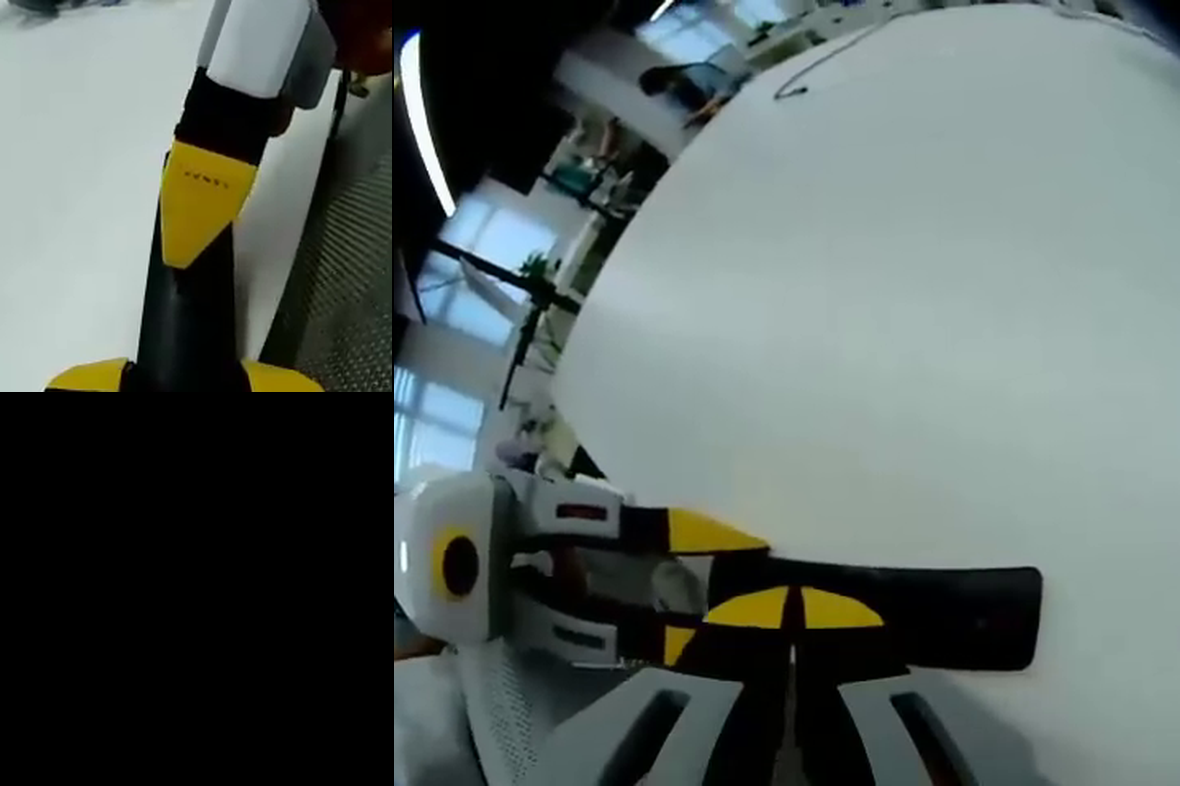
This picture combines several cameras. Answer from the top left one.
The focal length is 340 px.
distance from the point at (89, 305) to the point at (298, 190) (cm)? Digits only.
12.7
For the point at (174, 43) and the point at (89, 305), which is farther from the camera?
point at (174, 43)
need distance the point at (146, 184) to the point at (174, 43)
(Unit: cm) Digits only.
21.8
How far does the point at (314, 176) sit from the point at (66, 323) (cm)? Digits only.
15.8
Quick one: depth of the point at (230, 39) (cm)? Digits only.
7.4
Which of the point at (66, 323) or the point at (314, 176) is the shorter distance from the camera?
point at (66, 323)
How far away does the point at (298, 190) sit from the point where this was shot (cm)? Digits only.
18.7
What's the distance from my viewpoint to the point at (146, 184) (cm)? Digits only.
19.3
